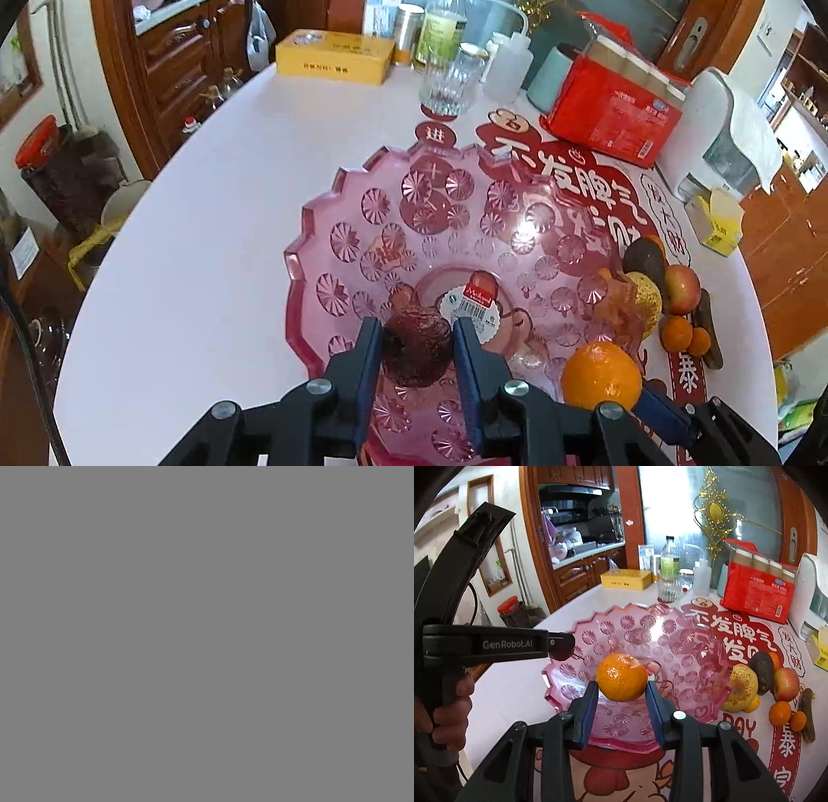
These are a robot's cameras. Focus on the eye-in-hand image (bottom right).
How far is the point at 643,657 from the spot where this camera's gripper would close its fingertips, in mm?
178

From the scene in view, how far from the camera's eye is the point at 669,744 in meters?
0.062

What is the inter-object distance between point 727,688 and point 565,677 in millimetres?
225

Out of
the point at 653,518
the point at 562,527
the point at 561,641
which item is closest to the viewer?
the point at 561,641

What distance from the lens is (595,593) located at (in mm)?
568

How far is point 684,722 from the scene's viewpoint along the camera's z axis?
68 millimetres

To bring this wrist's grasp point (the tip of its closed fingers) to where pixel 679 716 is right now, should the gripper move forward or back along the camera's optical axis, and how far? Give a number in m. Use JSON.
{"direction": "back", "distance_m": 0.056}

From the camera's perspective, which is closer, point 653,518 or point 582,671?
point 582,671

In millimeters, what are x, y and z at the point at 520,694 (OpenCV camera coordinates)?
(-201, 100, 259)

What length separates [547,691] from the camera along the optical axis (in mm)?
179

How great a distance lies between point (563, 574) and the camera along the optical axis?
124.9cm

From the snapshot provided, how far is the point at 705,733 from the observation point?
64 mm

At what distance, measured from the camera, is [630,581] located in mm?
544

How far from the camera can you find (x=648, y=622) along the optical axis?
31.9 cm

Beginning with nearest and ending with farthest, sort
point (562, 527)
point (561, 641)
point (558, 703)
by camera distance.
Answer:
point (561, 641), point (558, 703), point (562, 527)

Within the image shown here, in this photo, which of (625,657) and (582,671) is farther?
(582,671)

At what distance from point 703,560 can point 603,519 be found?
76.45 inches

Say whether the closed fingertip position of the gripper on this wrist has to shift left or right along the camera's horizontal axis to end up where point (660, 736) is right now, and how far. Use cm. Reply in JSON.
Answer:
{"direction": "right", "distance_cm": 1.8}

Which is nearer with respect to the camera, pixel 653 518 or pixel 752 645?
pixel 752 645

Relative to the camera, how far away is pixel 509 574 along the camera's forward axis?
1.122m

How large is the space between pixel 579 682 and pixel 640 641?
0.483 feet

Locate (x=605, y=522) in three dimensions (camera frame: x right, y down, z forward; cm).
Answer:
(-22.1, -164.8, 166.7)

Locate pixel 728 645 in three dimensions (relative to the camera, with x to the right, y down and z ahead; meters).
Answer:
(0.244, 0.004, 0.302)

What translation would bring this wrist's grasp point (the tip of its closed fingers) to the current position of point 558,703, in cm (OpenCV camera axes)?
(-7.7, 3.5, 4.1)

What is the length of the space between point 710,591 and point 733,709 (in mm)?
499

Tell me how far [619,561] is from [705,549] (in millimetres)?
1636

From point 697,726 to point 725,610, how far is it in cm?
47.5
